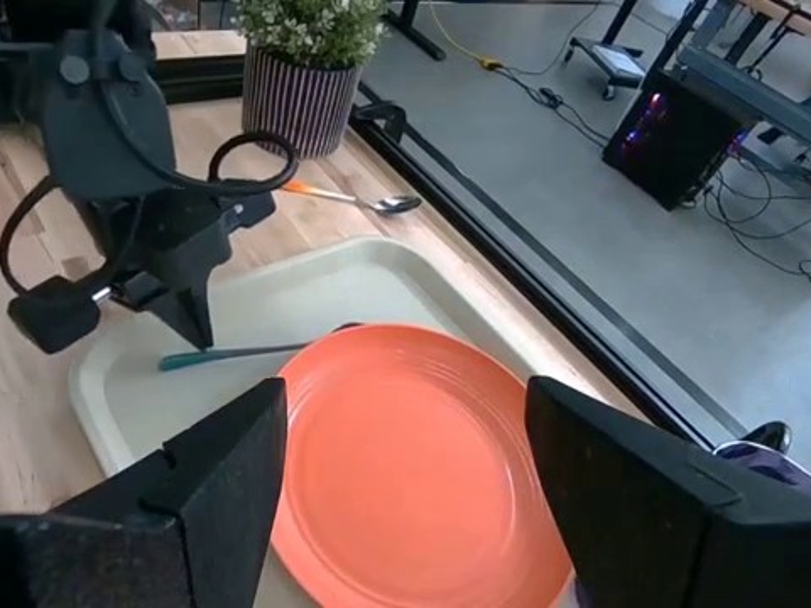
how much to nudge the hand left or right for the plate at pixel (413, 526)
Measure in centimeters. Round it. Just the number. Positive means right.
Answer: 3
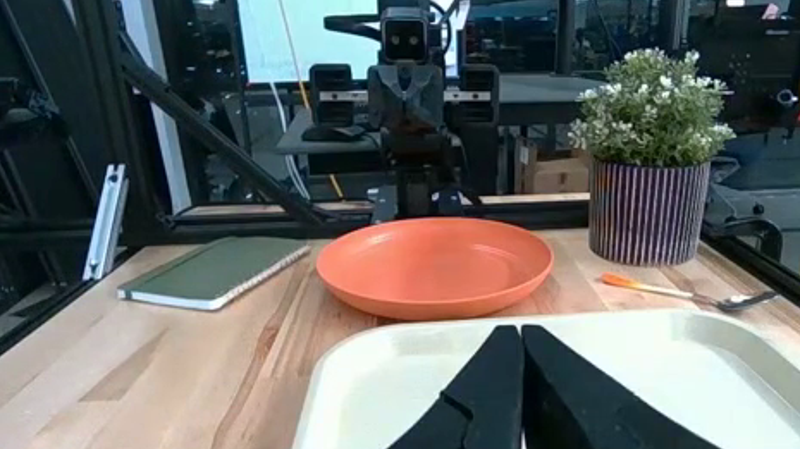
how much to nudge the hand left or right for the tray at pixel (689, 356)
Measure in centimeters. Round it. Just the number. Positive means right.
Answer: 18
